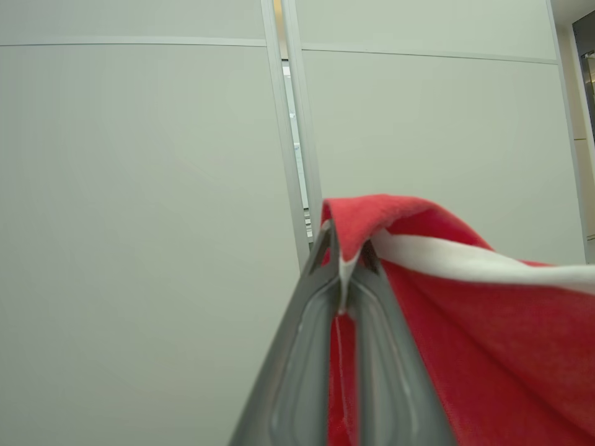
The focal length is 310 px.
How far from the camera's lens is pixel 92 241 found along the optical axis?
65.4 cm

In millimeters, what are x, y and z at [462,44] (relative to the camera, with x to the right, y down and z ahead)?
(555, -605, 935)

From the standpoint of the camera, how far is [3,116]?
2.002 feet

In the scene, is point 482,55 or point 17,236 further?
point 482,55

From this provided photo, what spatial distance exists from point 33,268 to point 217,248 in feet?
1.109

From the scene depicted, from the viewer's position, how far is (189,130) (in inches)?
27.65

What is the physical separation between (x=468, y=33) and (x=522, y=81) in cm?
27.9

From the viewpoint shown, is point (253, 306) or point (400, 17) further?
point (400, 17)

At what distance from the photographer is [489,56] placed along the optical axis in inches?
37.80

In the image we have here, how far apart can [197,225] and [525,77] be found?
4.011ft

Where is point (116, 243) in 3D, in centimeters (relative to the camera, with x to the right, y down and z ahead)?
(-36.7, 4.1, 66.5)

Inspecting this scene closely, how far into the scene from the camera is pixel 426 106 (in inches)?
35.10

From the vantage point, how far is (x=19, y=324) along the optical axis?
2.054 ft

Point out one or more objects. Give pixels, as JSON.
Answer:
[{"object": "garment", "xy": [556, 346]}]

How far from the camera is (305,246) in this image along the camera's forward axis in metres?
0.772

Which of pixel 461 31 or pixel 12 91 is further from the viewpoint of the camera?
pixel 461 31

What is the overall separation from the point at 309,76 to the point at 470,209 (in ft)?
2.070

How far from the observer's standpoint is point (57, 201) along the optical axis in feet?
2.088
